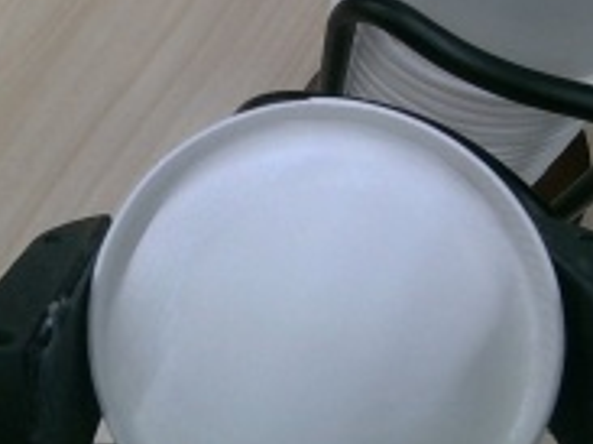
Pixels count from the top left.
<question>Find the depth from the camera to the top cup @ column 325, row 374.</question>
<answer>approximately 7.9 centimeters</answer>
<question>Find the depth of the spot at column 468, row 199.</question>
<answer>approximately 8.6 centimeters</answer>
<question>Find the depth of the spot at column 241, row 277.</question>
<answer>approximately 8.2 centimeters</answer>
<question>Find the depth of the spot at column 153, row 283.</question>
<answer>approximately 8.2 centimeters</answer>
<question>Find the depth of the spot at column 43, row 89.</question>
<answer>approximately 26.9 centimeters</answer>
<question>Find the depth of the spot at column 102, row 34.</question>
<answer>approximately 27.7 centimeters</answer>
